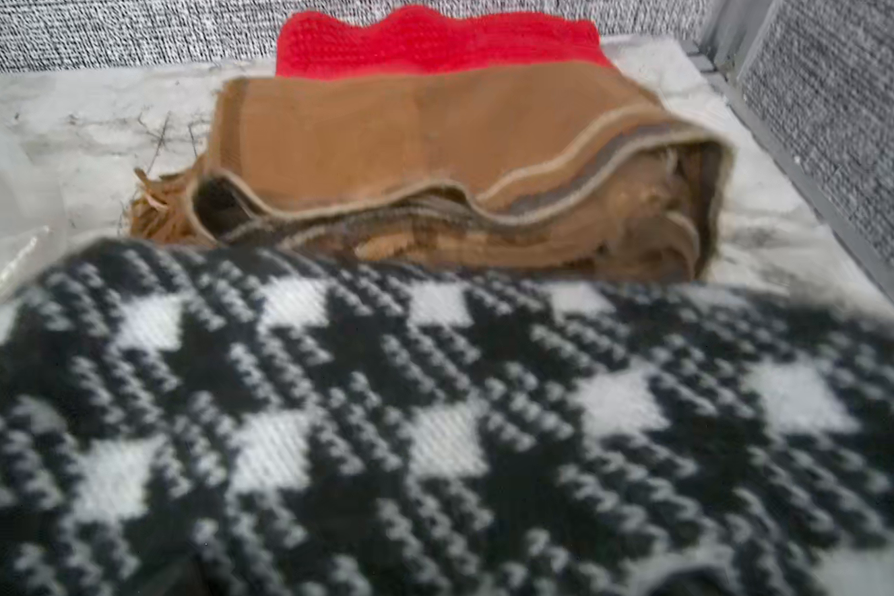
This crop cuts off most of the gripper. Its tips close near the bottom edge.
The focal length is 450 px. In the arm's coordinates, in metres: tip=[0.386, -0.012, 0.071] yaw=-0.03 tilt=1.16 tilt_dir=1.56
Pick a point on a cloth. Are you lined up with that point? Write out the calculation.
Cloth: pixel (420, 42)
Going straight down, the gripper lands at: (435, 593)
Offset right in the image ≈ -0.014 m
Offset up in the image ≈ 0.324 m
Image right, in the arm's axes = (cos(yaw), sin(yaw)) = (cos(-0.03), sin(-0.03)) = (1.000, -0.030)
Image up, in the arm's axes = (-sin(yaw), cos(yaw)) = (0.030, 1.000)
Move = offset right · image right + offset up · image up = -0.014 · (1.000, -0.030) + 0.324 · (0.030, 1.000) = (-0.004, 0.324) m
Goal = tip + move = (0.386, -0.012) + (-0.004, 0.324) = (0.382, 0.312) m
Distance to move = √((-0.004)² + 0.324²) = 0.324 m
Lined up (within 0.02 m)? 0.324 ≥ 0.02, so no
